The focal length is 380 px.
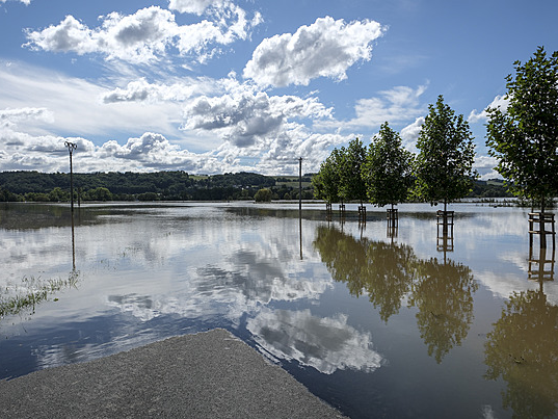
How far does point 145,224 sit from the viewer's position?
126ft

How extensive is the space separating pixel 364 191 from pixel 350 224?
597 cm

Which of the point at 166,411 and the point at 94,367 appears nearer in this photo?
the point at 166,411

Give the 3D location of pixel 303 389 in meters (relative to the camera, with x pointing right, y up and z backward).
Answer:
(0.35, -2.56, -5.36)

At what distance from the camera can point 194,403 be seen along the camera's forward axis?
4.89 m

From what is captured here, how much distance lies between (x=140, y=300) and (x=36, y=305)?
106 inches

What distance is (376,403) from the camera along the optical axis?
5059 millimetres

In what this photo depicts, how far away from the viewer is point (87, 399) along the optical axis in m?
5.03

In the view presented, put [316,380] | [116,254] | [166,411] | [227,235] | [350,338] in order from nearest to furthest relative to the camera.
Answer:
[166,411] → [316,380] → [350,338] → [116,254] → [227,235]

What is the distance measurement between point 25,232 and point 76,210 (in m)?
49.0

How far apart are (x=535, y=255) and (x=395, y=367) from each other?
49.8ft

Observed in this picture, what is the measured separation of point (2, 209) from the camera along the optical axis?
78.8m

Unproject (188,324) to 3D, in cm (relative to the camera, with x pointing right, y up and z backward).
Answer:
(-199, -254, -823)

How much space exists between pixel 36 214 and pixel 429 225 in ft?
183

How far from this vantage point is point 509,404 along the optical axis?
502 centimetres

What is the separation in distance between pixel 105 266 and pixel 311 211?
184ft

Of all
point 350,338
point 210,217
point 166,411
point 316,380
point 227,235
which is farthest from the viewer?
point 210,217

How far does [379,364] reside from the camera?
20.5 ft

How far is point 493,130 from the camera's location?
1966cm

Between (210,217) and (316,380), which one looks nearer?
(316,380)

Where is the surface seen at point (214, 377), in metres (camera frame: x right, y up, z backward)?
(-0.97, -2.54, -5.65)

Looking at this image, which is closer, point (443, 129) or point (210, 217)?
point (443, 129)

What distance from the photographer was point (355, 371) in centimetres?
598
